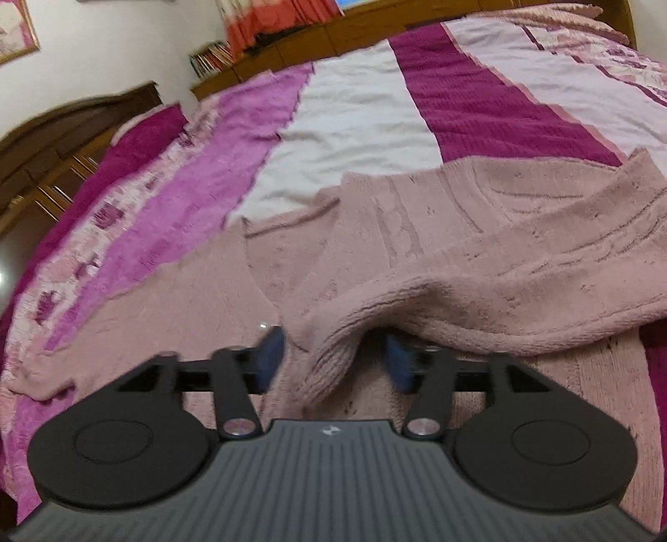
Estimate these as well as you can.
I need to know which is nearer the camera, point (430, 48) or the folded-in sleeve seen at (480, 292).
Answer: the folded-in sleeve seen at (480, 292)
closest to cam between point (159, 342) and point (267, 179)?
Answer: point (159, 342)
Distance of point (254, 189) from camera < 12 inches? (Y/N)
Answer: N
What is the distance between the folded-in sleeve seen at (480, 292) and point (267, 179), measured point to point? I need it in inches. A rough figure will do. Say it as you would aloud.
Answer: sixteen inches
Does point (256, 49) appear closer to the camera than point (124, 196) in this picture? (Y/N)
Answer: N
